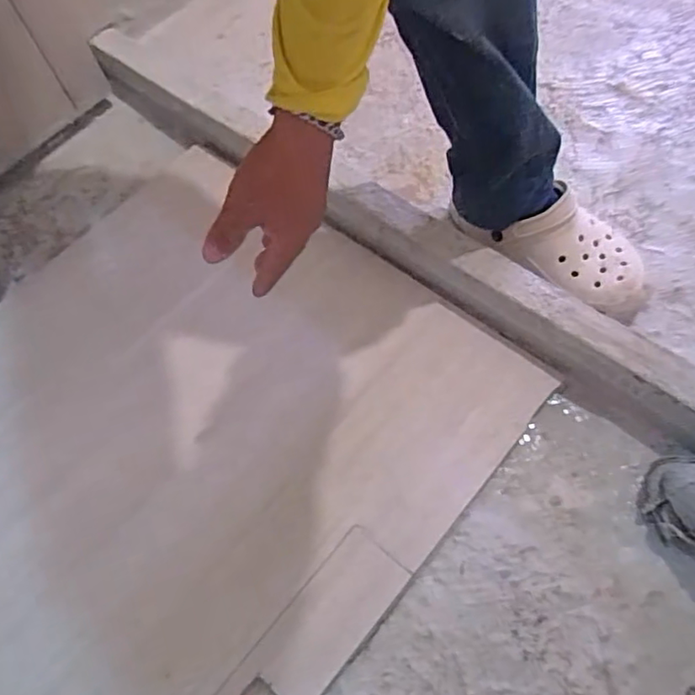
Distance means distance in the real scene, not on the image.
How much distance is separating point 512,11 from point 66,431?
1.925 feet

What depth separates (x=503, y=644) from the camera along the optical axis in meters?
0.506

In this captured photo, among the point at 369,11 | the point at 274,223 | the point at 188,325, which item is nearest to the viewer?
the point at 369,11

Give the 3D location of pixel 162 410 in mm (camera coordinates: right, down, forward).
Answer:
(-205, 71, 641)

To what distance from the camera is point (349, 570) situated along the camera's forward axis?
542mm

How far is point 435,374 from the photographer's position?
2.055 feet

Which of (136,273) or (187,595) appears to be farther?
(136,273)

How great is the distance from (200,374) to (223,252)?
0.793ft

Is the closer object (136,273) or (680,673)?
(680,673)

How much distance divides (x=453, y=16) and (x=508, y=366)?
33.3 cm

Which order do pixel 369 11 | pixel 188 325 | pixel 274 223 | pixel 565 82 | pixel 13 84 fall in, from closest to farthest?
pixel 369 11 → pixel 274 223 → pixel 188 325 → pixel 13 84 → pixel 565 82

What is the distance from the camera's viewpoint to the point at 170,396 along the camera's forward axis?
25.51 inches

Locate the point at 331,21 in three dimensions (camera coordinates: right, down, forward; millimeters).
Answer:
(-9, -191, 356)

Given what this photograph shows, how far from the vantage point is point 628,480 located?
57.3 cm

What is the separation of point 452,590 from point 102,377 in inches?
17.45

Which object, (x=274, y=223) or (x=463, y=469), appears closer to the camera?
(x=274, y=223)

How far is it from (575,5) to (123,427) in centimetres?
94.6

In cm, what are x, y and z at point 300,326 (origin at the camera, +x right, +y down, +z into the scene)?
(-5.4, -2.4, 67.6)

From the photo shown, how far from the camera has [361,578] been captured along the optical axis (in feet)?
1.763

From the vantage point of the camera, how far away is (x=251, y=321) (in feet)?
2.229

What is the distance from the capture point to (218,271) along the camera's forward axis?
2.317ft

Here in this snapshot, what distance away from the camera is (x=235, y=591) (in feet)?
1.769

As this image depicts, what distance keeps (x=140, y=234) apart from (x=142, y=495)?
0.335 metres
